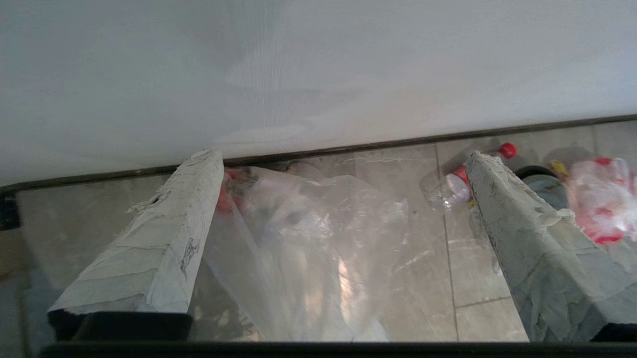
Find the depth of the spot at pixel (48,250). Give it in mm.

555 millimetres.

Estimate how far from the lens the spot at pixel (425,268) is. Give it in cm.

It's about 65.5 centimetres away.

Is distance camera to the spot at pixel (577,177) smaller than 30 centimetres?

nope

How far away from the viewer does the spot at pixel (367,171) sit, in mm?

It's about 639 millimetres away.

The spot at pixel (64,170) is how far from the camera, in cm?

Approximately 47.8 centimetres.

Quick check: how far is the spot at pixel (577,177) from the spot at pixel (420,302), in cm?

The distance is about 43.5 centimetres.

